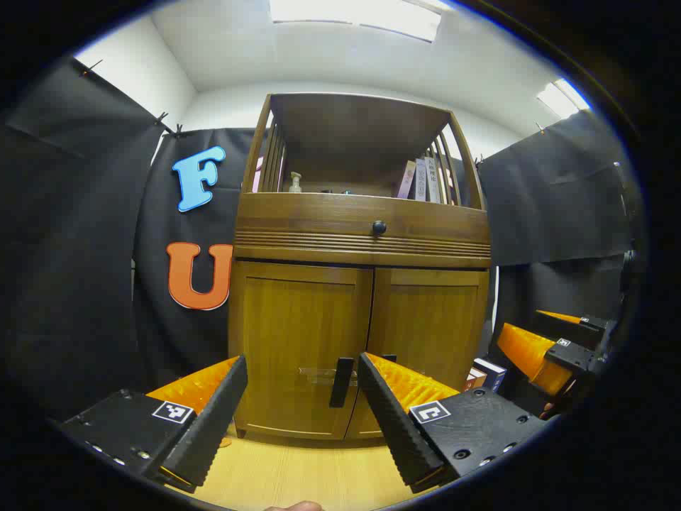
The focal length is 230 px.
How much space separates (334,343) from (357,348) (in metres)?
0.047

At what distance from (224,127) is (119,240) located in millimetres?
756

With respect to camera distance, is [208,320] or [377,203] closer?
[377,203]

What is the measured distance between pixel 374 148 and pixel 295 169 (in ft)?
1.040

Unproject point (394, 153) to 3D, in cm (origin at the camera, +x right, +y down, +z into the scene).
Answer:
(20.9, -42.4, 74.8)

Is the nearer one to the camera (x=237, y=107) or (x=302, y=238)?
(x=302, y=238)

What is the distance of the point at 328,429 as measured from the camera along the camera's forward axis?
378mm

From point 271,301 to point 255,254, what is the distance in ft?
0.322

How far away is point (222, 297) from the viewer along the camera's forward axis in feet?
2.340

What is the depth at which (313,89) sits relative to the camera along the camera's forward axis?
1242 millimetres

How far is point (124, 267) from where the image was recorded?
1.711 feet

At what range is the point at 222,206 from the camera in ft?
2.461

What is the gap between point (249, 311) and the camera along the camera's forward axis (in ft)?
1.220

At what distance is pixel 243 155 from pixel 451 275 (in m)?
0.912

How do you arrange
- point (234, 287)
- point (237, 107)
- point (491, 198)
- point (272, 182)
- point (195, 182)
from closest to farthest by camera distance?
1. point (234, 287)
2. point (272, 182)
3. point (195, 182)
4. point (491, 198)
5. point (237, 107)

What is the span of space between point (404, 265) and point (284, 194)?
266 mm

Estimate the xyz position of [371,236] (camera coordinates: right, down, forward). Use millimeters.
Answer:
(55, -38, 400)

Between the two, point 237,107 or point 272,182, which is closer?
point 272,182

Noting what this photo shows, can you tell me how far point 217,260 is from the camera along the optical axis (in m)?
0.721

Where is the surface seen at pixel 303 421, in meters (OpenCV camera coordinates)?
(-0.065, 0.418, 0.372)

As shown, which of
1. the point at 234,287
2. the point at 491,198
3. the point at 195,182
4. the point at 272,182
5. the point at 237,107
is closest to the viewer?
the point at 234,287

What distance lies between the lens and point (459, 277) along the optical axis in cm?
41.7

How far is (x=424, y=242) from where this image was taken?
0.409 meters
